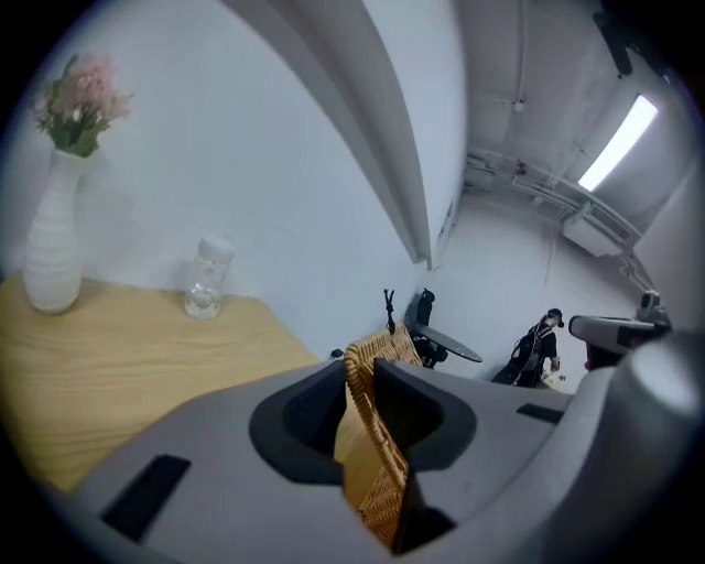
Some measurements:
Compare the depth of point x=315, y=195 and point x=246, y=279. Which is farther?
Answer:
point x=315, y=195
Which would the camera see as farther away: point x=435, y=228 or point x=408, y=204?
Answer:
point x=435, y=228
140 centimeters: is point x=463, y=194 farther than that from the camera?
Answer:
yep
